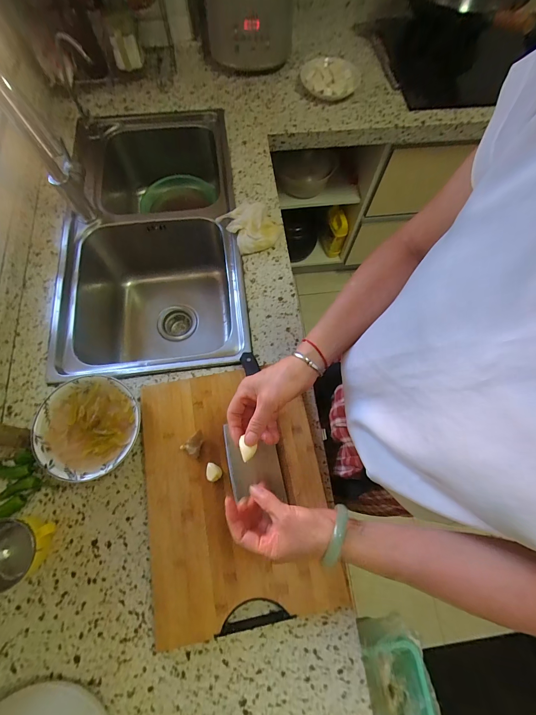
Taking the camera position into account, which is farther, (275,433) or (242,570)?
(242,570)

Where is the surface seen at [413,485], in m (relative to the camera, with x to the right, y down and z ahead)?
(0.155, 0.137, 0.317)

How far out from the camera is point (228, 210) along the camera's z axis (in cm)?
69.7

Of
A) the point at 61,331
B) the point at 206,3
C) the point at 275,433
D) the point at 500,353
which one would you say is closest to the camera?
the point at 500,353

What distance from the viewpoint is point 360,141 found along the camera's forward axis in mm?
867

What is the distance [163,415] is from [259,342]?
9.00 inches

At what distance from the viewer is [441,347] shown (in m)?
0.225

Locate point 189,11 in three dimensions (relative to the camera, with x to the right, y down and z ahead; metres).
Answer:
(-0.211, -0.927, 0.797)

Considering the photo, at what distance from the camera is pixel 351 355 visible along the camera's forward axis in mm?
355

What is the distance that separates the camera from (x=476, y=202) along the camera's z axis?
8.51 inches

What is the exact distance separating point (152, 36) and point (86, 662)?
4.337ft

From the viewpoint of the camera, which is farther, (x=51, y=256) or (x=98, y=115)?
(x=98, y=115)

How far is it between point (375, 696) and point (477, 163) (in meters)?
0.750

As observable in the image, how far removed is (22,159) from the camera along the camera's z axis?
662 mm

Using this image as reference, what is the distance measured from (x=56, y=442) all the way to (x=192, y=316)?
18.58 inches

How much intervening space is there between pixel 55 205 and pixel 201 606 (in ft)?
2.844

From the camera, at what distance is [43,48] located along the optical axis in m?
0.691

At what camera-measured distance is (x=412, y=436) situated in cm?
27.1

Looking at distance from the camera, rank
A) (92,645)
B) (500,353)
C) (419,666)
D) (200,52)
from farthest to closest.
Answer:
(200,52) → (419,666) → (92,645) → (500,353)

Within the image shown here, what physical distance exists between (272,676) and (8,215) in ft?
3.208

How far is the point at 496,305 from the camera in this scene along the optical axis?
0.188 meters

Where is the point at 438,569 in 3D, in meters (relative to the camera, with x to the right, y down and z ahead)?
(0.170, 0.211, 0.297)

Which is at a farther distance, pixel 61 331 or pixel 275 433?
pixel 61 331
